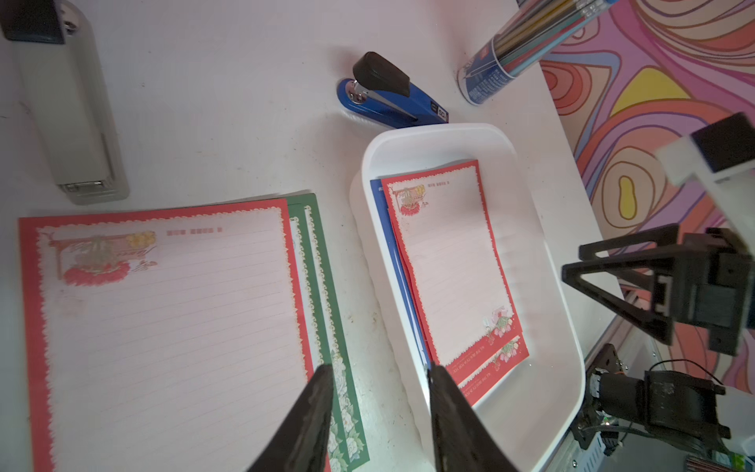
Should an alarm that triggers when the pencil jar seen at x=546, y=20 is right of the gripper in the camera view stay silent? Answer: No.
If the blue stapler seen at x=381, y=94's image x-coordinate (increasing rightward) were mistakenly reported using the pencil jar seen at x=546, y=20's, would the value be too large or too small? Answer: Too large.
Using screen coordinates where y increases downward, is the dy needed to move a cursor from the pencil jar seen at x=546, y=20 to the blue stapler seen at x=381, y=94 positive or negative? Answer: Positive.
